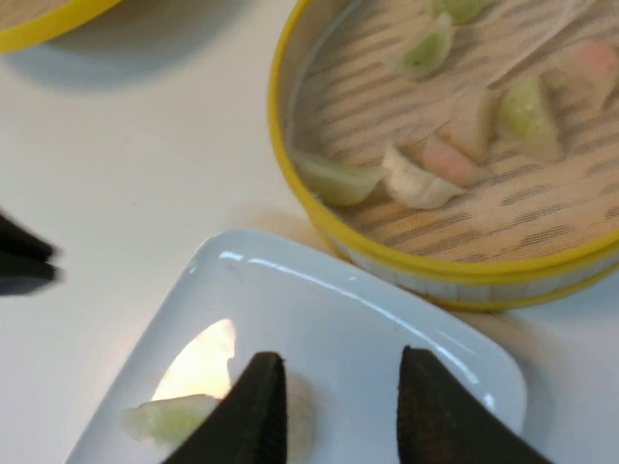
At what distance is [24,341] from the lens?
435mm

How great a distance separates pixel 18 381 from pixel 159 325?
0.115 metres

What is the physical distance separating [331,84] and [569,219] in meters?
0.182

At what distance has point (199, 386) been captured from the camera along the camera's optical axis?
15.08 inches

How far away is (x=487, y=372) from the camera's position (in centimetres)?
33.2

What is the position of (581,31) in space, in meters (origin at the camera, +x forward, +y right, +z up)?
(0.370, 0.172, 0.126)

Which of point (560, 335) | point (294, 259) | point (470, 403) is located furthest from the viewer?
point (294, 259)

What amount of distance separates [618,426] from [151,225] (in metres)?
0.335

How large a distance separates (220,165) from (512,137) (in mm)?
213

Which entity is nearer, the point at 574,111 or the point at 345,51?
the point at 574,111

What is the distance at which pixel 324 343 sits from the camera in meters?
0.372

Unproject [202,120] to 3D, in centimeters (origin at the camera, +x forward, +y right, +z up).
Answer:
(47.4, -8.6, 8.9)

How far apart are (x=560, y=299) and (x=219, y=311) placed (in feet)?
0.717

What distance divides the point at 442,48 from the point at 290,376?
23.7 centimetres

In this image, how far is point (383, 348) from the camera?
360mm

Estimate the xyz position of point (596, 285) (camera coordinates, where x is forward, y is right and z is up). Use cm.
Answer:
(34.5, 17.1, -3.2)

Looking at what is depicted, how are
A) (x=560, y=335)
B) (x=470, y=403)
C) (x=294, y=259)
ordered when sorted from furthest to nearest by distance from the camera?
(x=294, y=259), (x=560, y=335), (x=470, y=403)

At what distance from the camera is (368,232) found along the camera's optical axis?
364 millimetres

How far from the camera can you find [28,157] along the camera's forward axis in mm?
508

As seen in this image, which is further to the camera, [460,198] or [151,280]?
[151,280]

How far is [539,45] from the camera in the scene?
0.375 m

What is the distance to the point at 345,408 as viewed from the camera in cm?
35.3

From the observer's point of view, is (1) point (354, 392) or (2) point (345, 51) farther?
(2) point (345, 51)
